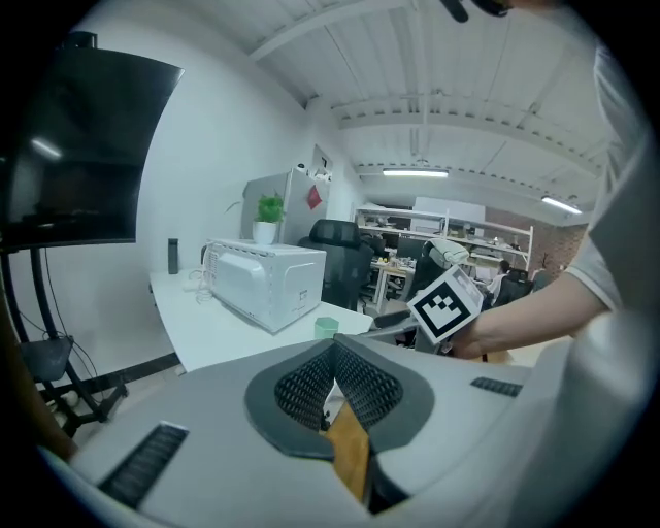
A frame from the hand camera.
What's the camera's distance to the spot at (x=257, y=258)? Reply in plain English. The spot at (x=257, y=258) appears at a camera distance of 0.43 metres.
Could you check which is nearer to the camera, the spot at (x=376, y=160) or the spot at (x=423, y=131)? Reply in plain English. The nearer to the camera, of the spot at (x=376, y=160) and the spot at (x=423, y=131), is the spot at (x=423, y=131).
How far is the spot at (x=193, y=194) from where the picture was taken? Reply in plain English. The spot at (x=193, y=194) has a depth from the camera of 0.81 metres.
